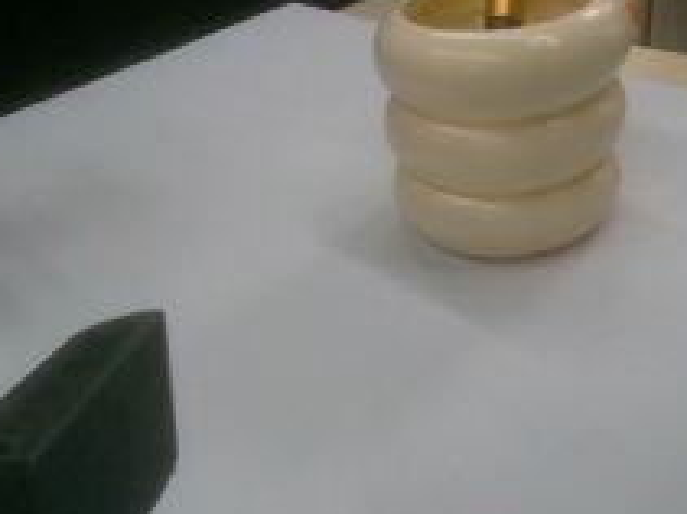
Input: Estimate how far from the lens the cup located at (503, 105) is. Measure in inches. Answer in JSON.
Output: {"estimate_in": 11}
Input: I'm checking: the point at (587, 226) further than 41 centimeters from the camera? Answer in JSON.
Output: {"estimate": false}
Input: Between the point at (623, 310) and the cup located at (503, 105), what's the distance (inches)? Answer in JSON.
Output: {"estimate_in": 4}
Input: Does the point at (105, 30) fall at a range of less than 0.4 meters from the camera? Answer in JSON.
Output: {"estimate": false}
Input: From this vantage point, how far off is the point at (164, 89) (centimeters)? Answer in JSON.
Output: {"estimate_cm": 54}
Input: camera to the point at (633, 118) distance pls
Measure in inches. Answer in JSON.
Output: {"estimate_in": 16}
